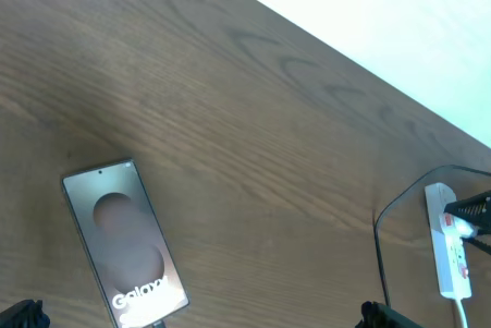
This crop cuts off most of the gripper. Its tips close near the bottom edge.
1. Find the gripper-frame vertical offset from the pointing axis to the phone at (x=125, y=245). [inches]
down 4.8
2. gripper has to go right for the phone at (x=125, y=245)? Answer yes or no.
no
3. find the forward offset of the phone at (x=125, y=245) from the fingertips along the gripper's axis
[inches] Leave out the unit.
8.5
